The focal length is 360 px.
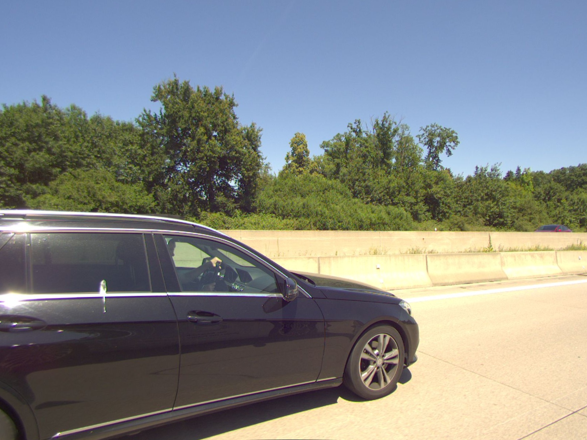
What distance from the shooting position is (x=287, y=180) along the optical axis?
43076 millimetres

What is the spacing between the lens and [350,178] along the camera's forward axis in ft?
152

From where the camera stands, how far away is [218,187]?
133 feet

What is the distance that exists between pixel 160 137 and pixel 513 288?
39.9 metres

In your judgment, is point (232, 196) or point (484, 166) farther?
point (484, 166)

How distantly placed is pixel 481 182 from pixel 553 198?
56.4 feet

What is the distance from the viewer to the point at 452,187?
53.2 m

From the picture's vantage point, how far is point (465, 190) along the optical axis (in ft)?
179

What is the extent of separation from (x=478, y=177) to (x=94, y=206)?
53.4 metres

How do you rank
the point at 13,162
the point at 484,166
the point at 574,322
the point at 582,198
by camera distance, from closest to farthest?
the point at 574,322 → the point at 13,162 → the point at 484,166 → the point at 582,198

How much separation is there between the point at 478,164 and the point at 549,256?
4911 centimetres

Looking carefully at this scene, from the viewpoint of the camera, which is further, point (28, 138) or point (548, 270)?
point (28, 138)

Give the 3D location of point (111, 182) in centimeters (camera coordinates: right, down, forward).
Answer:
(-1648, -328, 3283)

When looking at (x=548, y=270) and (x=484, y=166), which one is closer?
(x=548, y=270)

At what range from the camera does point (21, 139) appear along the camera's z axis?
4190 centimetres

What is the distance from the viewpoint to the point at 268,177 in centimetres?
5256

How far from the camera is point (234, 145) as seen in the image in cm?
3781

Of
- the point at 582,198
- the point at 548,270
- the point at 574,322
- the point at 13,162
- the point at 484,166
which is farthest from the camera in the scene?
the point at 582,198

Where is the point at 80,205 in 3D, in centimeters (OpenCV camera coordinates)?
(-1758, -115, 2987)

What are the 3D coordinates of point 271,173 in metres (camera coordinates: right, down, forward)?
(-3.29, -6.48, 53.08)

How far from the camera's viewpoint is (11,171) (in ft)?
130

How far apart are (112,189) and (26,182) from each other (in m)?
17.0

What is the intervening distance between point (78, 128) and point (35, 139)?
239 inches
